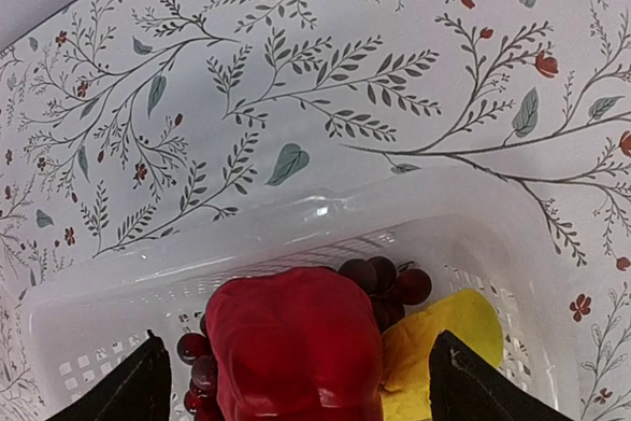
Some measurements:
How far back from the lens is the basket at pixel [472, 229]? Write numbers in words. Eight inches.
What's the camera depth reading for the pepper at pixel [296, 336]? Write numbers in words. Four inches.
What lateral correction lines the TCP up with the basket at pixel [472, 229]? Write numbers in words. Right four inches.
